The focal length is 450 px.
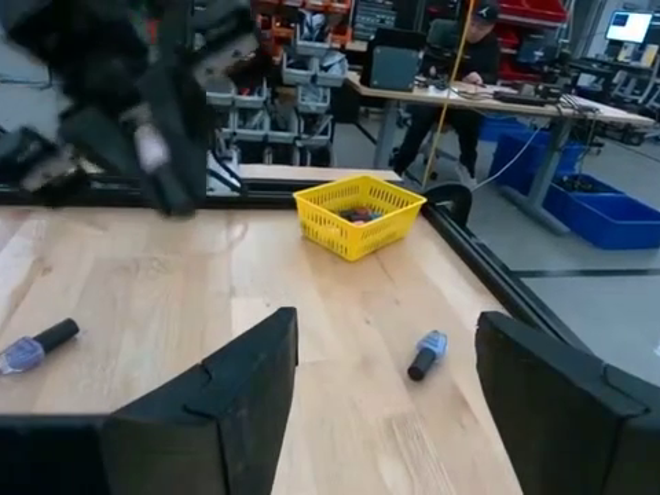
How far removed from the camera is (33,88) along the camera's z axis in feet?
12.04

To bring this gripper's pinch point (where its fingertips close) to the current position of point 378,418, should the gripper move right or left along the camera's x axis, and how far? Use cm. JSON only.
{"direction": "right", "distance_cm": 2.5}

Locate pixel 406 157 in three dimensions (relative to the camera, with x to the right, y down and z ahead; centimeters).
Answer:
(51.1, -60.2, 294.0)

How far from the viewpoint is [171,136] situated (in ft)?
0.82

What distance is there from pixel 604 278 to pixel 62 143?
2.72 metres

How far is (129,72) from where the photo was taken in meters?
0.26

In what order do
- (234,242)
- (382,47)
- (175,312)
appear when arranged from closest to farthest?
(175,312) → (234,242) → (382,47)

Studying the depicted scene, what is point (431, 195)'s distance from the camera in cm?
69.9

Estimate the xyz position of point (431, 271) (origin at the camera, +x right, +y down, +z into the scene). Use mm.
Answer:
(126, 30, 549)

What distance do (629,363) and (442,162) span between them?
7.435 feet

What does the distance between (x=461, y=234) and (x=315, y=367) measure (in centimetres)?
32.8

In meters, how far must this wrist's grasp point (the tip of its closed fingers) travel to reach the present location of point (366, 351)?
0.31

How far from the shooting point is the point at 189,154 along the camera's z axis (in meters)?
0.25

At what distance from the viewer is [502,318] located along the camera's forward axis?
0.312 feet

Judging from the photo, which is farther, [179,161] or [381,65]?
[381,65]

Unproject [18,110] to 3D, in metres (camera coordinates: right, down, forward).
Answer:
(-2.235, -0.983, 3.189)

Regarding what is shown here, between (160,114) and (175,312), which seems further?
(175,312)

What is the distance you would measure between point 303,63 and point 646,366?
81.00 inches

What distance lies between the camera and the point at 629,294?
2257 millimetres

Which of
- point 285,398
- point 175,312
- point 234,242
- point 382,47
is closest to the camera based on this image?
point 285,398

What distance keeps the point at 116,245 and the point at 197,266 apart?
4.04 inches

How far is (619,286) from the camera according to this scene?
2318 millimetres

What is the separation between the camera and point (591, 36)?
4.52 m

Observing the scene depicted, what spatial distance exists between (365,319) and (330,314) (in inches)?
1.40

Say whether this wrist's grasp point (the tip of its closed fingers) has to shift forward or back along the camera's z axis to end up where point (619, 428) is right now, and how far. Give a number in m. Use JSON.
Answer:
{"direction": "back", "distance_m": 0.053}

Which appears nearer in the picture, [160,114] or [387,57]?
[160,114]

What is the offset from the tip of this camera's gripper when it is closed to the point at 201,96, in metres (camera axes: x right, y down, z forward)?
(-0.095, -0.114, 0.172)
